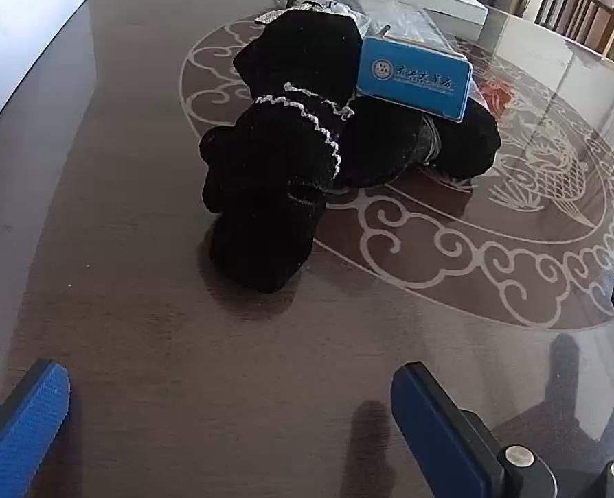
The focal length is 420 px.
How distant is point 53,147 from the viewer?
0.162 m

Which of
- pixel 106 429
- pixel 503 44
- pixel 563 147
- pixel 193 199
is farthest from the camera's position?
pixel 503 44

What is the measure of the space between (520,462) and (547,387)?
8.4 cm

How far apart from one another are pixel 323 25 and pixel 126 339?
12.7 cm

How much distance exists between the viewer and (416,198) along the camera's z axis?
18.7 centimetres

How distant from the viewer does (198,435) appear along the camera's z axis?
10.4cm

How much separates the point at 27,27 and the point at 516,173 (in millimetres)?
297

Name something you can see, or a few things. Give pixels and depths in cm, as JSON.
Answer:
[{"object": "dark round table", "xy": [134, 356], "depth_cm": 11.4}]

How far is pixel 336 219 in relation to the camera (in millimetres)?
167

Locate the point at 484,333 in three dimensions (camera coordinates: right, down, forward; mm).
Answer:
(68, 31, 148)

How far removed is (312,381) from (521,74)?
0.372 meters

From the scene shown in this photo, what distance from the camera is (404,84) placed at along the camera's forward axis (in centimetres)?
14.0

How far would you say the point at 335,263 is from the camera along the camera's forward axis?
0.501 ft

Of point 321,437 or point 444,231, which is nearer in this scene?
point 321,437

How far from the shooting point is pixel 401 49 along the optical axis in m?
0.135

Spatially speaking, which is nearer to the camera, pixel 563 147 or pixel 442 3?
pixel 563 147

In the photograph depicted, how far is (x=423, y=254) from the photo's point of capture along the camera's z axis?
0.165 metres

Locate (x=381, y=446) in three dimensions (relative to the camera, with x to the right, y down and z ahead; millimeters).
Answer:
(24, 57, 114)
